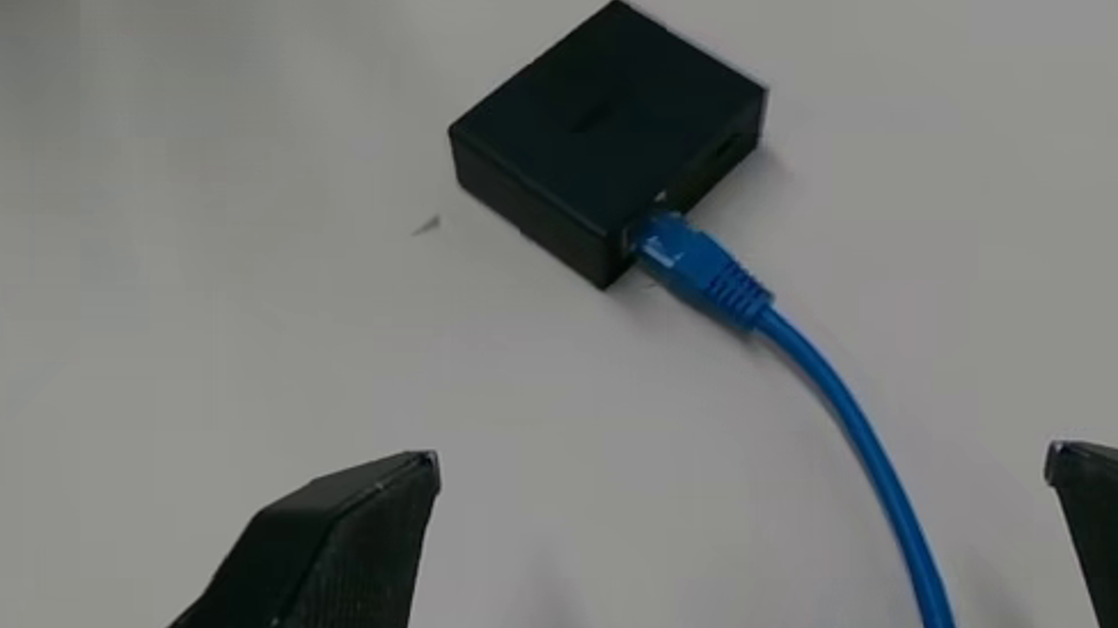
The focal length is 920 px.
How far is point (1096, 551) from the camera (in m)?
0.09
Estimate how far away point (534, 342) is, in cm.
17.9
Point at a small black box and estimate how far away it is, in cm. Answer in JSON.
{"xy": [617, 129], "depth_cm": 18.3}
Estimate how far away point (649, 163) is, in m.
0.18
